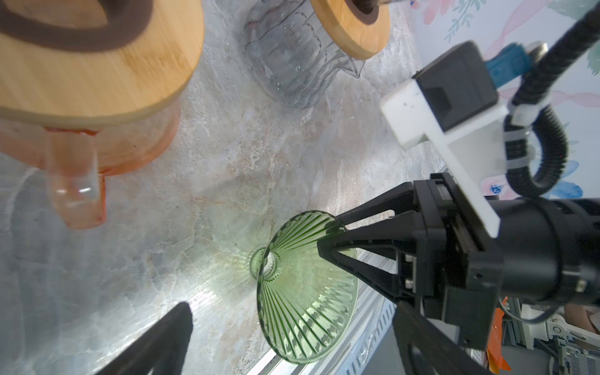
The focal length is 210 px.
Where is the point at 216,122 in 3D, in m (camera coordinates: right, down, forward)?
(-0.074, -0.061, 0.197)

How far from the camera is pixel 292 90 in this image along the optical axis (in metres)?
0.22

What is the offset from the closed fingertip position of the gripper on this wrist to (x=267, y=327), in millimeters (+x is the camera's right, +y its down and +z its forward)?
(-16, 27, 35)

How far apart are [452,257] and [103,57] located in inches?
7.31

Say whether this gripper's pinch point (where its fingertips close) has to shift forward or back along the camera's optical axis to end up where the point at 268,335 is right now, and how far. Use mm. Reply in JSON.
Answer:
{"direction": "forward", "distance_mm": 30}

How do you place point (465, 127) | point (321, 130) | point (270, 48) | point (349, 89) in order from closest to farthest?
point (465, 127)
point (270, 48)
point (321, 130)
point (349, 89)

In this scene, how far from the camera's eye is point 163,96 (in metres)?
0.08

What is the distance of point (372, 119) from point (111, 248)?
37.7 cm

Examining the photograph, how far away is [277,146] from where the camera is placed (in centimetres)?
23.7

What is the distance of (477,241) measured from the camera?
0.11 m

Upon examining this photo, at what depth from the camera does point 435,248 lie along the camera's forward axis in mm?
125

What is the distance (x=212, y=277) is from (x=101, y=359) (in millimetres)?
79

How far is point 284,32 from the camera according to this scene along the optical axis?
0.607 ft

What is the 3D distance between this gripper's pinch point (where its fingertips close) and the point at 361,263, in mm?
91

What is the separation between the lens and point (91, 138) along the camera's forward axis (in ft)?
0.30

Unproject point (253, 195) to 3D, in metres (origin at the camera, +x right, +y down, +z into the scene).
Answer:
(-0.042, 0.003, 0.214)

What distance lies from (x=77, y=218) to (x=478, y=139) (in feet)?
0.67

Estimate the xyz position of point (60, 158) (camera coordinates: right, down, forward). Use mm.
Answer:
(-93, -12, 83)

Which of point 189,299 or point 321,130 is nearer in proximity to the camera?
point 189,299

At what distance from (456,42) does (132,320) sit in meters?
0.79

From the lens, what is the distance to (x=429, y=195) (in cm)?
15.1

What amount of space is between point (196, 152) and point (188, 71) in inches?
4.05

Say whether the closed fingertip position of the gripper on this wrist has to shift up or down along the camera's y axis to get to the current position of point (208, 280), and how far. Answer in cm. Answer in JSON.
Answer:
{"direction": "down", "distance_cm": 2.1}

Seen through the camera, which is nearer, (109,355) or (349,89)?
(109,355)

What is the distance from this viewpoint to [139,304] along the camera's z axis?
0.494 ft

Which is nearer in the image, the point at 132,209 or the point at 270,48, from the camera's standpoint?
the point at 132,209

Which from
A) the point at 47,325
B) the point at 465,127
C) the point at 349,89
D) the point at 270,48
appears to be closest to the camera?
the point at 465,127
